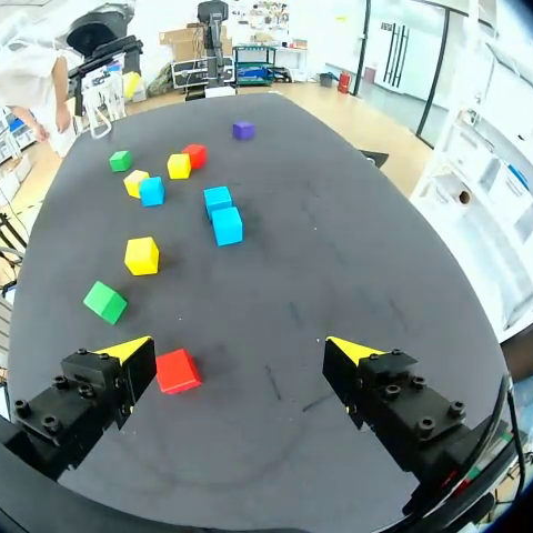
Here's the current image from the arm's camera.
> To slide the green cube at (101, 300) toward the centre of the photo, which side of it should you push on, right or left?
left
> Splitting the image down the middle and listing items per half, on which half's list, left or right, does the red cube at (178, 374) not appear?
right
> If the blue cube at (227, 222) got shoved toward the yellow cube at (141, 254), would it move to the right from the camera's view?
no
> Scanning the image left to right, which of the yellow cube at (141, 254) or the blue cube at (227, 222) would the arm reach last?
the blue cube
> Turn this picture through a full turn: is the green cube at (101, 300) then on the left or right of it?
left
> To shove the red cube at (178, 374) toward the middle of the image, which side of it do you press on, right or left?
left
